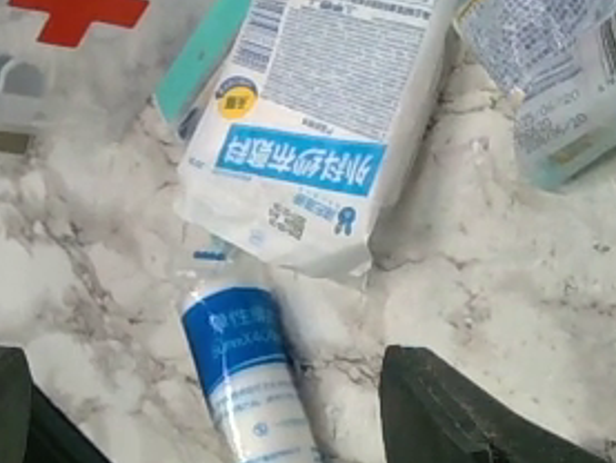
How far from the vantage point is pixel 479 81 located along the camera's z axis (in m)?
0.275

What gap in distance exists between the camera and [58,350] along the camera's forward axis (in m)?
0.492

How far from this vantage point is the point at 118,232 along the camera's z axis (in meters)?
0.447

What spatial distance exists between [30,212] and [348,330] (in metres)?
0.301

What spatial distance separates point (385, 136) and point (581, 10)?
0.071 metres

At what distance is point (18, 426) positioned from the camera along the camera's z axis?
5.38 inches

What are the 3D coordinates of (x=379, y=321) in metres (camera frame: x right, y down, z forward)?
(0.024, 0.031, 0.298)

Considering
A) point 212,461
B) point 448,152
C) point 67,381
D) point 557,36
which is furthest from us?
point 67,381

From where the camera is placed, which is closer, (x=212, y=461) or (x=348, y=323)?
(x=348, y=323)

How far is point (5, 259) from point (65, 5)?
10.56 inches

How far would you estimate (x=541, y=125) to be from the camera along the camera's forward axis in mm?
230

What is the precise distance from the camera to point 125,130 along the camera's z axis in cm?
44.8

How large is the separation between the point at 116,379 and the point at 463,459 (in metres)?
0.360

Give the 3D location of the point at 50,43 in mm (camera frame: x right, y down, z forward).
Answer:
(-108, -78, 361)

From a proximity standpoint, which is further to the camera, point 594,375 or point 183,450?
point 183,450

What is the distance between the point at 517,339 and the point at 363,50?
10.2 cm

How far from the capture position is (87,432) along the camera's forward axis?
1.500 feet

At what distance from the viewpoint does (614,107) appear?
0.211 meters

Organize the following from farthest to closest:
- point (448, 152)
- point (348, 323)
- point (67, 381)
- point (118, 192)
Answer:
point (67, 381)
point (118, 192)
point (348, 323)
point (448, 152)

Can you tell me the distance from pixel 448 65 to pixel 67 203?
0.936 ft

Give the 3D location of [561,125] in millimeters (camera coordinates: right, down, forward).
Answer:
(63, -26, 224)

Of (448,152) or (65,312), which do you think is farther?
(65,312)

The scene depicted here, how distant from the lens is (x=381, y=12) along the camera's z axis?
280 millimetres
